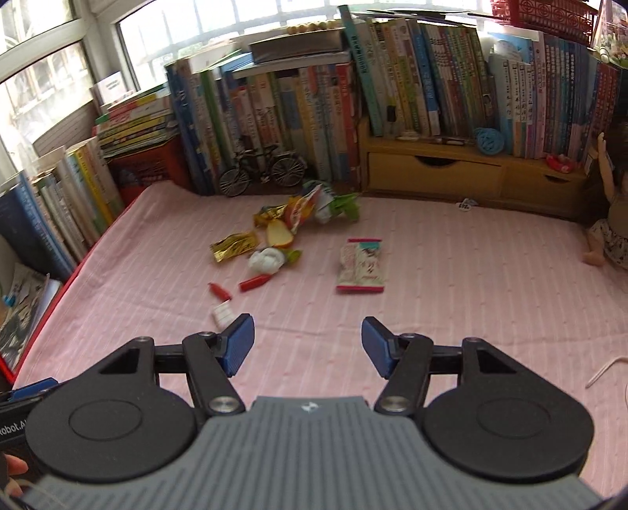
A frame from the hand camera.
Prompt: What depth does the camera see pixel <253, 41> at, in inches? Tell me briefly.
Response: Relative to the camera, pixel <253, 41> sits at a depth of 21.3 inches.

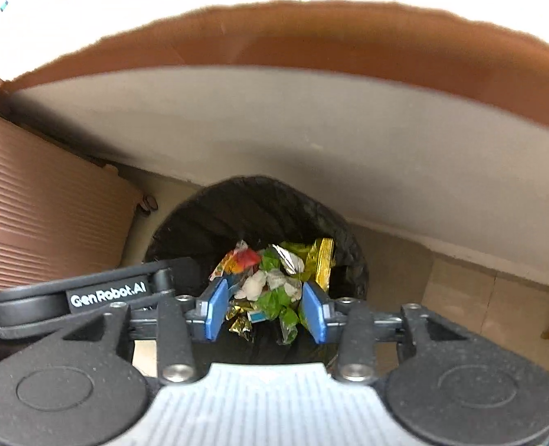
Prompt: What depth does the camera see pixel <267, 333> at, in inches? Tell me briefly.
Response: Relative to the camera, pixel <267, 333> sits at a depth of 18.3 inches.

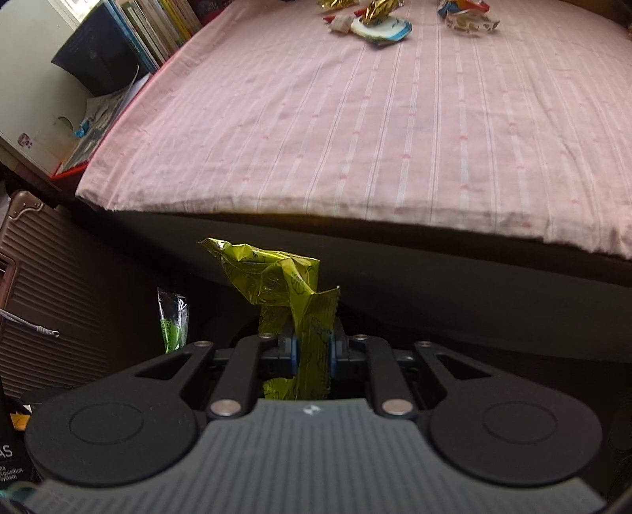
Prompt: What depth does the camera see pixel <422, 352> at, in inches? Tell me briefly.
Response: Relative to the camera, pixel <422, 352> sits at a depth of 3.2 inches.

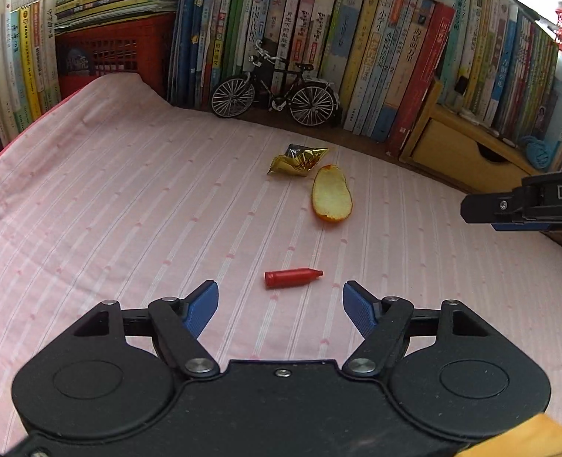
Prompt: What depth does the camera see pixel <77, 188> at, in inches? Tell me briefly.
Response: Relative to the camera, pixel <77, 188> sits at a depth of 9.2 inches.

